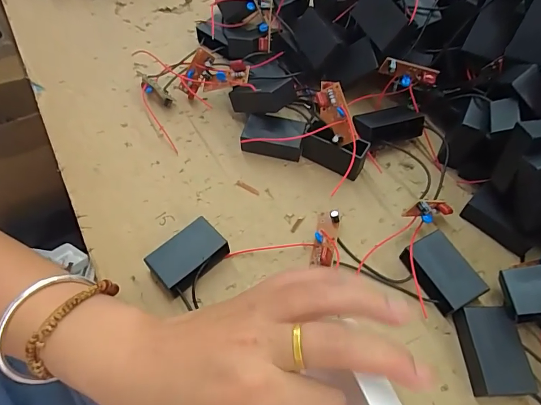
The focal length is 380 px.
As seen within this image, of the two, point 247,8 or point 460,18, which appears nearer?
point 460,18

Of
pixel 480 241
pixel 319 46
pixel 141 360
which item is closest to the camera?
pixel 141 360

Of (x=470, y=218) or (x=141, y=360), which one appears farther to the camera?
(x=470, y=218)

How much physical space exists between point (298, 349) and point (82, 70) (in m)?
0.329

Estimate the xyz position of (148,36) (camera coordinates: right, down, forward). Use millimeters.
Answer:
(-126, -171, 395)

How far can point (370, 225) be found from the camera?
10.96 inches

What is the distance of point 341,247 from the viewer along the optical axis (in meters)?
0.265

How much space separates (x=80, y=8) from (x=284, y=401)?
0.445 meters

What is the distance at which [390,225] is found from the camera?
278 millimetres

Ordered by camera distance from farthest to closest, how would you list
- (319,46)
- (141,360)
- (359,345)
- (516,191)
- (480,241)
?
(319,46)
(480,241)
(516,191)
(141,360)
(359,345)

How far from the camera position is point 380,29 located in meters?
0.298

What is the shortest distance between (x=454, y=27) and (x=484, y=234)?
0.520 feet

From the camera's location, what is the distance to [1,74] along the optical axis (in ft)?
3.984

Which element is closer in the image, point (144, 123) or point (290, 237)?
point (290, 237)

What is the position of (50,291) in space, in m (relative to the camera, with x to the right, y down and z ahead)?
(-0.126, 0.051, 0.219)

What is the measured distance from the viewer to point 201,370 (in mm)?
168

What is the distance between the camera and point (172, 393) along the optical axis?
6.77 inches

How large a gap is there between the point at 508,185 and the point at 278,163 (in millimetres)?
161

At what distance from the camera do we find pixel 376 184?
0.298 metres

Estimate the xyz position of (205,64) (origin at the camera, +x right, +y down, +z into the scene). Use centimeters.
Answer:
(-5.3, -11.3, 31.6)

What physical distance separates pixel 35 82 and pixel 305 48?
0.248 m

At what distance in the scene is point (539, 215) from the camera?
0.803 ft

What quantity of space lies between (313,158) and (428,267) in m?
0.120
